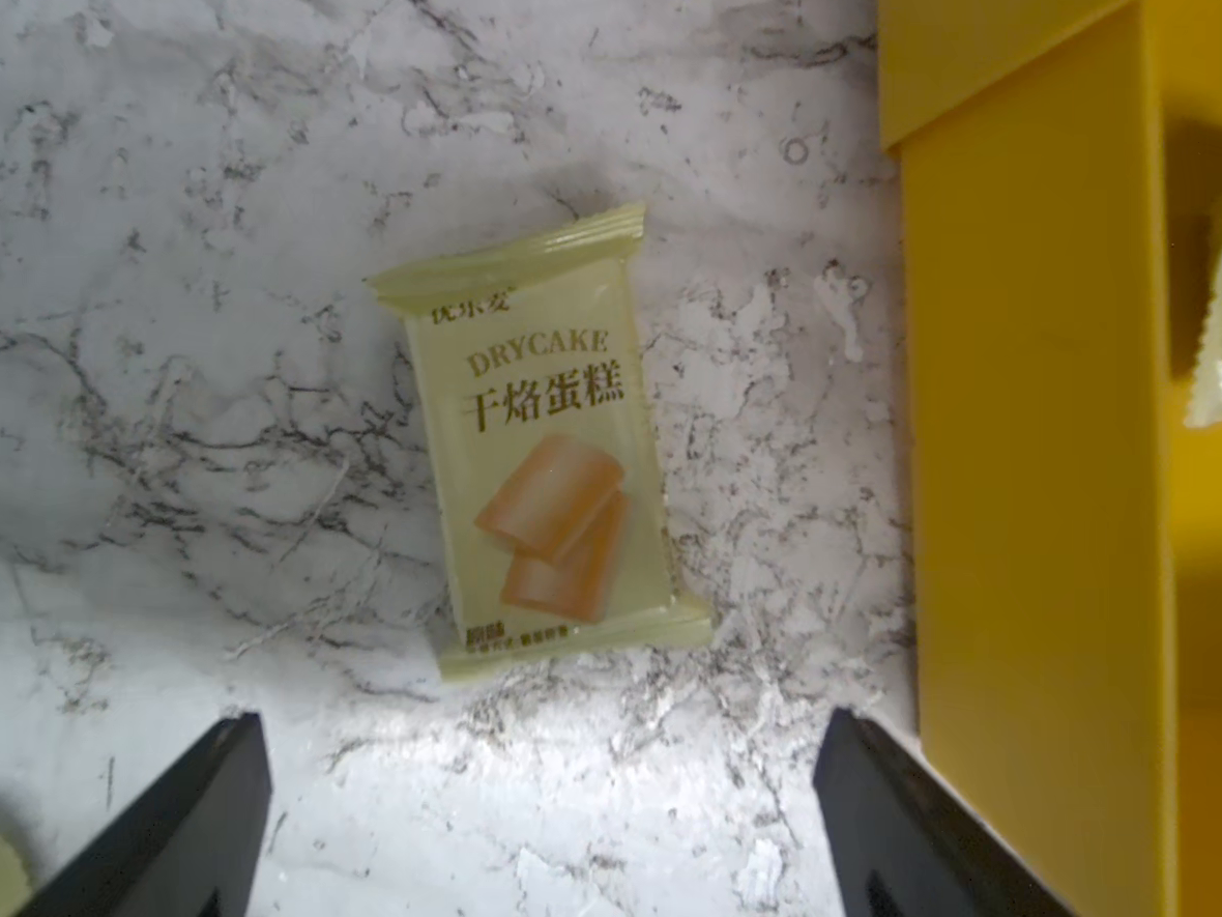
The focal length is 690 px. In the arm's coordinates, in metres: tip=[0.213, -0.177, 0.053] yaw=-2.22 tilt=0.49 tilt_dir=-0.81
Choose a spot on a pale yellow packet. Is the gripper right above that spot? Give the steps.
Pale yellow packet: pixel (521, 314)
Spot straight below the gripper: (518, 650)
Gap right in the image ≈ 0.001 m
Gap up in the image ≈ 0.058 m
Image right, in the arm's axes = (cos(yaw), sin(yaw)) = (cos(-2.22), sin(-2.22)) = (-0.605, -0.797)
Image up, in the arm's axes = (-sin(yaw), cos(yaw)) = (0.797, -0.605)
Move = gap right × image right + gap up × image up = 0.001 × (-0.605, -0.797) + 0.058 × (0.797, -0.605) = (0.046, -0.036) m
Goal = tip + move = (0.213, -0.177) + (0.046, -0.036) = (0.259, -0.213) m
Length of the move = √(0.046² + (-0.036)²) = 0.058 m
Lined up (within 0.02 m)? 0.058 ≥ 0.02, so no
